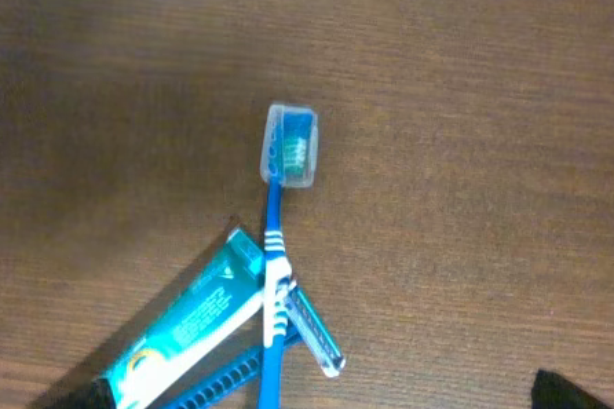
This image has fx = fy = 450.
Input: For the blue razor at [314, 331] to end up at the toothpaste tube at [190, 328], does it shift right or left?
Output: left
Input: In the camera image, is the blue toothbrush at [271, 269] up or down from the blue razor at [314, 331]?
Output: up
Input: Is the blue toothbrush at [271, 269] over to the right of my hand?
Output: no
